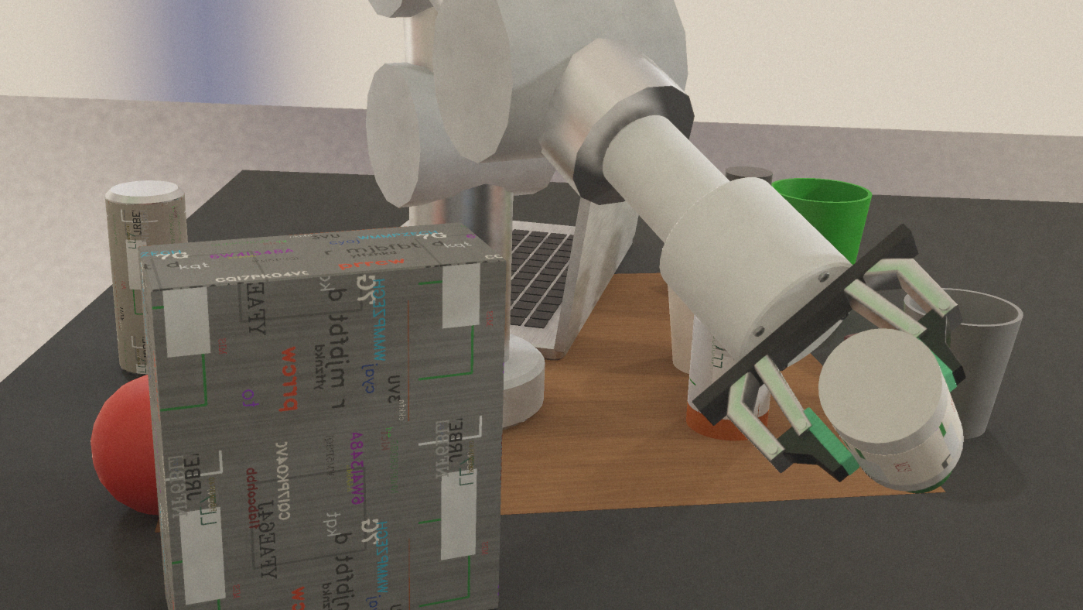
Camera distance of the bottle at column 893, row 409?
Approx. 44.0 cm
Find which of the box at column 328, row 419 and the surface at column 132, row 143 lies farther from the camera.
The surface at column 132, row 143
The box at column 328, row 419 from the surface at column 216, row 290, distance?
Approx. 8.0 cm
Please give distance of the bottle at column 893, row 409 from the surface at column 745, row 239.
Approx. 10.3 cm
